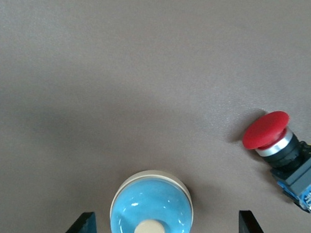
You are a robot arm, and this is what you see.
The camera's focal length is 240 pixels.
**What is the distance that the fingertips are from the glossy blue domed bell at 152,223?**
Roughly 1.2 cm.

